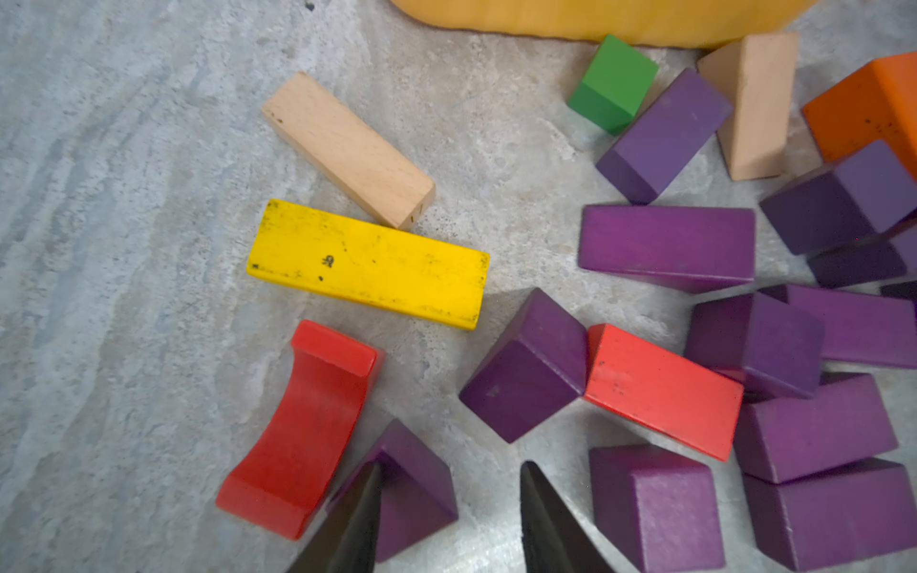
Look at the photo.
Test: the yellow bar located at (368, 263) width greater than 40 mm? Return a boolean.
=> false
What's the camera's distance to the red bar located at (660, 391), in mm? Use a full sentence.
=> The estimated depth of the red bar located at (660, 391) from the camera is 124 mm.
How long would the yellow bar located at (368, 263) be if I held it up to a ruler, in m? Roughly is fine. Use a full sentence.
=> Measured end to end, the yellow bar located at (368, 263) is approximately 0.09 m.
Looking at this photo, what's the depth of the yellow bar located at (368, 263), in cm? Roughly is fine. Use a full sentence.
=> The yellow bar located at (368, 263) appears at a camera distance of 12 cm.
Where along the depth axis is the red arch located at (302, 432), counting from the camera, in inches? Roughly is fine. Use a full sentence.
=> The range from the camera to the red arch located at (302, 432) is 4 in.
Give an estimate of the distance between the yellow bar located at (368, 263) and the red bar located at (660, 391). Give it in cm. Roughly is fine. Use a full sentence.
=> Measured point to point, the yellow bar located at (368, 263) and the red bar located at (660, 391) are 12 cm apart.
